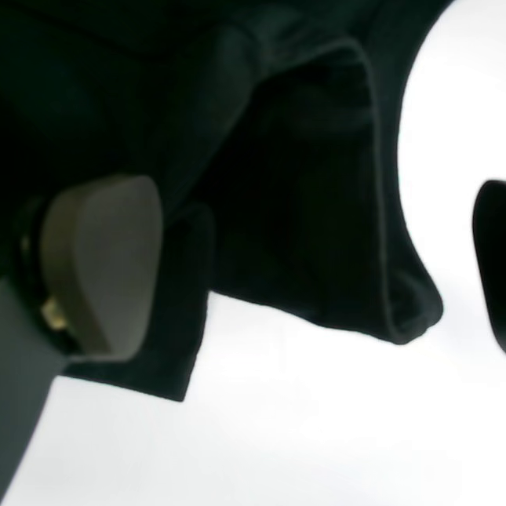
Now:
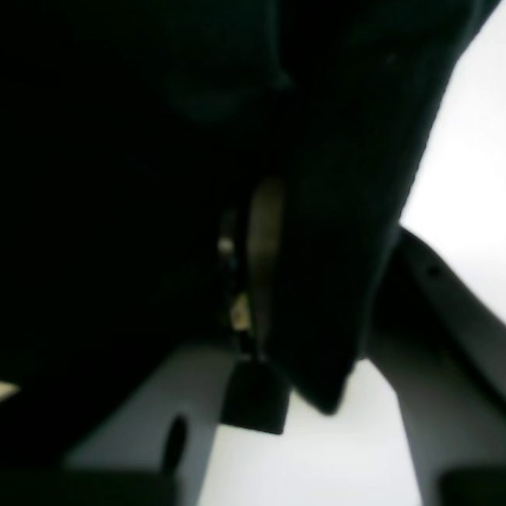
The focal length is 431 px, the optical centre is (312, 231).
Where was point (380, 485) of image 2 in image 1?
[332, 414]
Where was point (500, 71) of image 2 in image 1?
[415, 150]
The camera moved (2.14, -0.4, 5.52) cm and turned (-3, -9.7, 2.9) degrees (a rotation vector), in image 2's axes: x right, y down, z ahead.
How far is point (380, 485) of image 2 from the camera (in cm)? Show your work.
In image 1: (332, 414)
Lens distortion: small
Without the rotation = (332, 414) rotated by (3, 9.7, -2.9) degrees = (414, 389)
Parallax in y = 389 − 485 = -96 px
Pixels from centre = 389 − 231 = 158 px
Depth = (focal length × move down − pixels from centre × move ahead) ÷ parallax = (431 × (-0.4) − 158 × 5.52) ÷ (-96) = (-172.4 − 872.16) ÷ (-96) = -1044.56 ÷ (-96) = 10.9 cm
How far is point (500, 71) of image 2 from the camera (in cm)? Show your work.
In image 1: (415, 150)
Lens distortion: small
Without the rotation = (415, 150) rotated by (3, 9.7, -2.9) degrees = (493, 114)
Parallax in y = 114 − 71 = 43 px
Pixels from centre = 114 − 231 = -117 px
Depth = (focal length × move down − pixels from centre × move ahead) ÷ parallax = (431 × (-0.4) − (-117) × 5.52) ÷ 43 = (-172.4 − (-645.84)) ÷ 43 = 473.44 ÷ 43 = 11.0 cm
